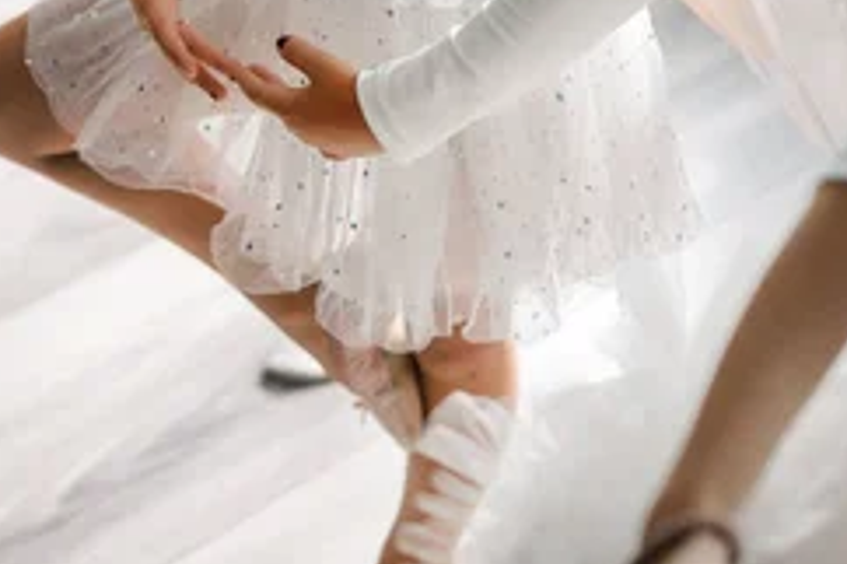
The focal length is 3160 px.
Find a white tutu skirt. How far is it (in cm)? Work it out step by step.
Position in the image: (369, 211)
Opposite edges: (47, 1), (684, 239)
Size in the image = sqrt((684 - 47)**2 + (239 - 1)**2) = 680 px
Real size ~ 46.2 cm
Distance from the camera = focal length * real size / size in the image = 3160 * 46.2 / 680 = 214.7 cm
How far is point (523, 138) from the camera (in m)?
2.12
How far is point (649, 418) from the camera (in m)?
1.77
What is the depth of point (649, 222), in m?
2.15
